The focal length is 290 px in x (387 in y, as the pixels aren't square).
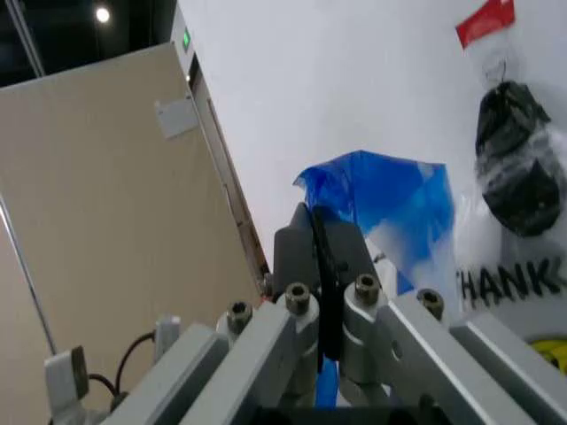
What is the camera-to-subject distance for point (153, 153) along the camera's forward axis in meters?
2.102

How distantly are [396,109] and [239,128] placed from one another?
21.10 inches

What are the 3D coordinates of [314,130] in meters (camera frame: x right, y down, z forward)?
(0.078, -0.139, 0.637)

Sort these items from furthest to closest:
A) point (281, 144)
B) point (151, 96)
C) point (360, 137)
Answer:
point (151, 96) > point (281, 144) > point (360, 137)

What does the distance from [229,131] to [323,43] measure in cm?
48.6

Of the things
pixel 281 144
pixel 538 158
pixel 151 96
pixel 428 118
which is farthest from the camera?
pixel 151 96

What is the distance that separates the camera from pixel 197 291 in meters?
2.131

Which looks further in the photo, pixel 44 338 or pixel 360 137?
pixel 44 338

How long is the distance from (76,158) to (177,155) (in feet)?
2.099

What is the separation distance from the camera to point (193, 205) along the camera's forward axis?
218.7 centimetres

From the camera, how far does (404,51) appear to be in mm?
432

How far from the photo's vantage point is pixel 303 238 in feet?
0.371

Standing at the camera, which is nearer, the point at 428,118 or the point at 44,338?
the point at 428,118

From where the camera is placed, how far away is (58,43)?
148.94 inches

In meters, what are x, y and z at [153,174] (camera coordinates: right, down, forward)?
(-0.905, -0.214, 2.083)

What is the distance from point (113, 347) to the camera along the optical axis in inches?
74.16

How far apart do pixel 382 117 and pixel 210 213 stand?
1886 mm

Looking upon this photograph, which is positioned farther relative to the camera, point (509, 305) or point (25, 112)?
point (25, 112)

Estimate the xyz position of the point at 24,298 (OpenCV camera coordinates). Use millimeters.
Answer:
(-1522, 380, 1713)

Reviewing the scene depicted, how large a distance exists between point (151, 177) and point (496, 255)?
2.106 metres

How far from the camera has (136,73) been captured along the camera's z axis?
2.126 m

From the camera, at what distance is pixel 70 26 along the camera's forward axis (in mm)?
3704

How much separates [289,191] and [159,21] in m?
4.020
